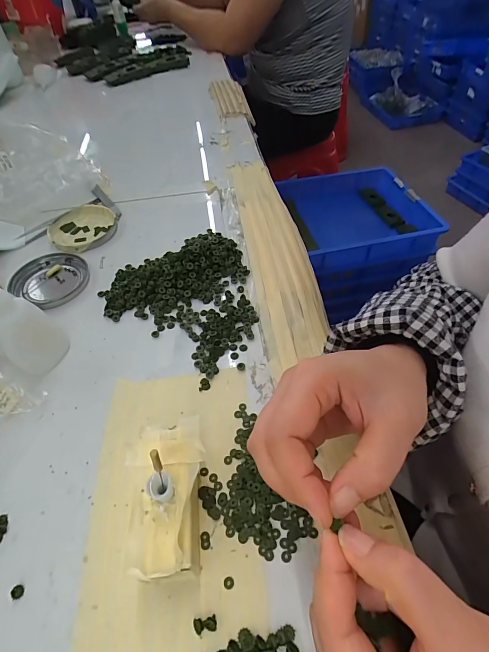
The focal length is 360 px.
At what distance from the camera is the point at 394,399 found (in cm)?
19.0

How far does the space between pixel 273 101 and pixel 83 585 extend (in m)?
1.203

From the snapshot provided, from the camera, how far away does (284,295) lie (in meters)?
0.343

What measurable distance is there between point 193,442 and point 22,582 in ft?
0.421

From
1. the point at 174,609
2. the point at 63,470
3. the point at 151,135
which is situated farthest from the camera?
the point at 151,135

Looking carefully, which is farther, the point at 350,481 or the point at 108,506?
the point at 108,506

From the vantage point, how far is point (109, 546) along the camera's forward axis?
0.737ft

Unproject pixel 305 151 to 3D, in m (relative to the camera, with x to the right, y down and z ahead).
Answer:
(0.211, -0.605, 1.230)

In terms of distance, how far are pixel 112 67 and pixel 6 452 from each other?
0.921 meters

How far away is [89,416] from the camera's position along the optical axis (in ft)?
0.921

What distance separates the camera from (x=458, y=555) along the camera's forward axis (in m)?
0.267

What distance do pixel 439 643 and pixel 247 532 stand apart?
0.116 m

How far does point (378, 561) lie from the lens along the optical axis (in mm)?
149

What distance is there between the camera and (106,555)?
221mm

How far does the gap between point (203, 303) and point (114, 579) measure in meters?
0.225

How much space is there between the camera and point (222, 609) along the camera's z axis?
20.1cm

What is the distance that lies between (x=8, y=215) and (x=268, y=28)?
894 mm

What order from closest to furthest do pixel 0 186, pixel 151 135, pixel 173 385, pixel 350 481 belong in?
pixel 350 481 < pixel 173 385 < pixel 0 186 < pixel 151 135

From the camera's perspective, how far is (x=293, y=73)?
3.522ft

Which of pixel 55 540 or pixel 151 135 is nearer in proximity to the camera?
pixel 55 540

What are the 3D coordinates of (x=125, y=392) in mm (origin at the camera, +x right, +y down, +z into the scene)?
(-98, 55, 294)

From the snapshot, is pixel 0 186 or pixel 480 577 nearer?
pixel 480 577

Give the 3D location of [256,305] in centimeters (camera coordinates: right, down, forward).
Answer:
(1.2, -2.0, 34.6)
